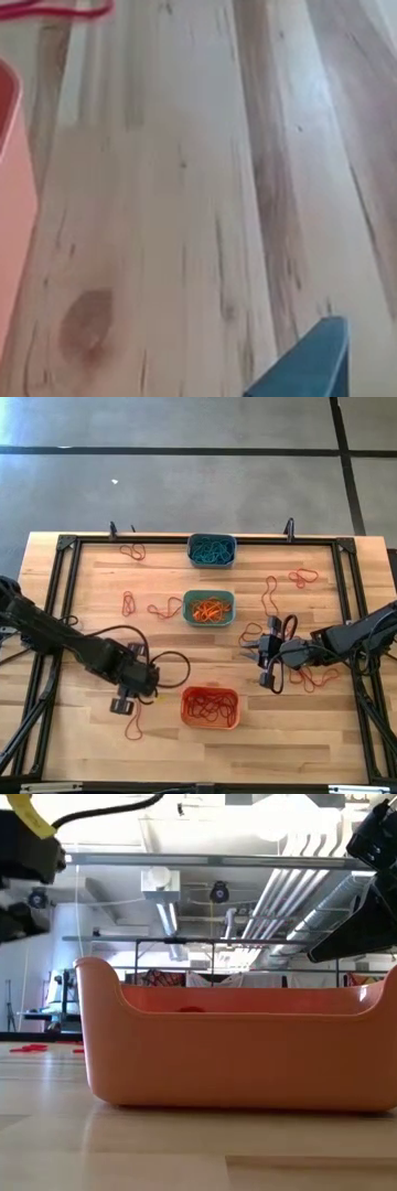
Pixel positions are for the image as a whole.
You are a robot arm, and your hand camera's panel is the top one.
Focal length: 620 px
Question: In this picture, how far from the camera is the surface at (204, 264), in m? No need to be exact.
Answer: Roughly 0.24 m.

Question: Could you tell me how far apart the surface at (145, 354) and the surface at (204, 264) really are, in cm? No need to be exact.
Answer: 4 cm or so.

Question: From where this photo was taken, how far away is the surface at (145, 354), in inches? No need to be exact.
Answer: The camera is 9 in from the surface at (145, 354).

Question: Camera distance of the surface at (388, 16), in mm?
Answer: It's 362 mm away.

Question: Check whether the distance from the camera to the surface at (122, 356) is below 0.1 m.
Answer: no

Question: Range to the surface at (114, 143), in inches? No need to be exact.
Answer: Approximately 12 in.

